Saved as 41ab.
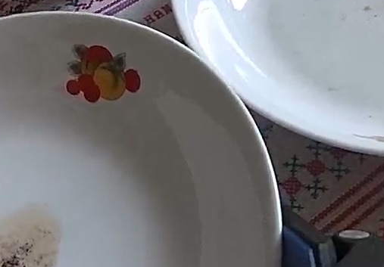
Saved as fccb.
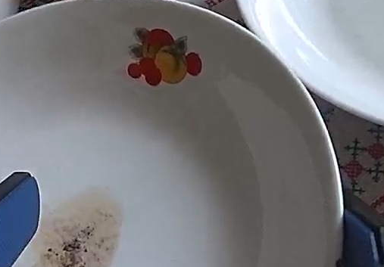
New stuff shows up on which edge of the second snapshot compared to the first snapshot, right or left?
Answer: Left.
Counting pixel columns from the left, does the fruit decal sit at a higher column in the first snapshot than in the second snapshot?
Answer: No.
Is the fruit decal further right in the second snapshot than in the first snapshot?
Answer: Yes.
